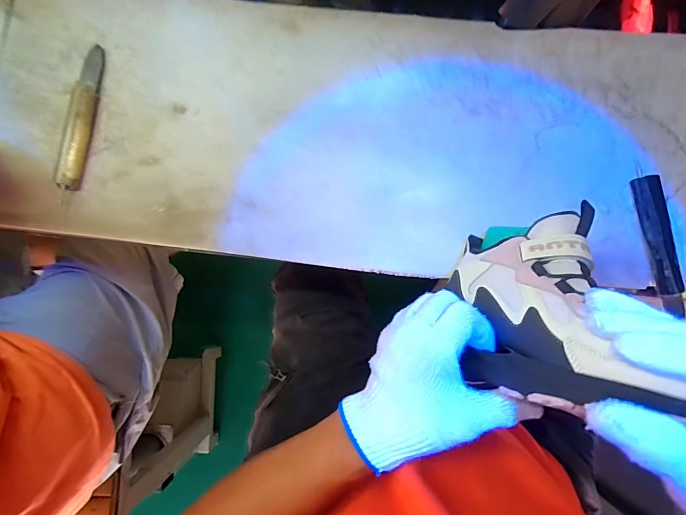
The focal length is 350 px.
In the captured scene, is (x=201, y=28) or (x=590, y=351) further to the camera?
(x=201, y=28)

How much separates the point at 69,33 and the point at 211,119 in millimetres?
202

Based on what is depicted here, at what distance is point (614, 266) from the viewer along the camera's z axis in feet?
1.31

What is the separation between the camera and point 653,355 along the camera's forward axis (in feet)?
0.64

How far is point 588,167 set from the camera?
0.41 metres

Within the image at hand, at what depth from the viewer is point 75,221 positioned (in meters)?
0.40

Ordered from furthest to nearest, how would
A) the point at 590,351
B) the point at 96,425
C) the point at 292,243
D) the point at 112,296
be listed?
1. the point at 112,296
2. the point at 96,425
3. the point at 292,243
4. the point at 590,351

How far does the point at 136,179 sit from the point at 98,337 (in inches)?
11.40

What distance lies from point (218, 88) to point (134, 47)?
11.5cm

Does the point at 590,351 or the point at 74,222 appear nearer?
the point at 590,351

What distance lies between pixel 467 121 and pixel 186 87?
1.075 feet

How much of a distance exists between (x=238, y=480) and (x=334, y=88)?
0.41 meters

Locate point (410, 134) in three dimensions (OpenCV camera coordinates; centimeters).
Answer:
(7.7, -14.1, 40.8)

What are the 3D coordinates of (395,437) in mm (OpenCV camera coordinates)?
(41, 142, 280)

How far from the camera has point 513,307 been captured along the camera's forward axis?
284 mm

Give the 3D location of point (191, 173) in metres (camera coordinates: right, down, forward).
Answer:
(-0.170, -0.094, 0.398)

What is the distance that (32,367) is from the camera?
48.4cm

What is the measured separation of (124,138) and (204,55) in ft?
0.44

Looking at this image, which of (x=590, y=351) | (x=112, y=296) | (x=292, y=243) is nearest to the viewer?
(x=590, y=351)

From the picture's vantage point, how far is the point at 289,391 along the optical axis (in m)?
0.48

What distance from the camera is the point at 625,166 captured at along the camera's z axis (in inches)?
15.83

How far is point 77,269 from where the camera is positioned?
578 millimetres

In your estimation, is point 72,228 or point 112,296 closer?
point 72,228
